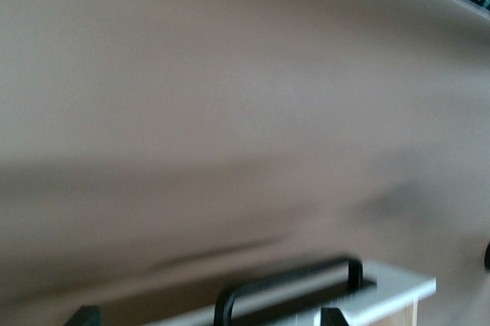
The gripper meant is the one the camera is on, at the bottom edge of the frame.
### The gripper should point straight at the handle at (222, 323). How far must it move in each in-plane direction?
0.1 cm to the right / 5.9 cm down.

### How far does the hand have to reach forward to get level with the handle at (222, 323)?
10.8 cm.

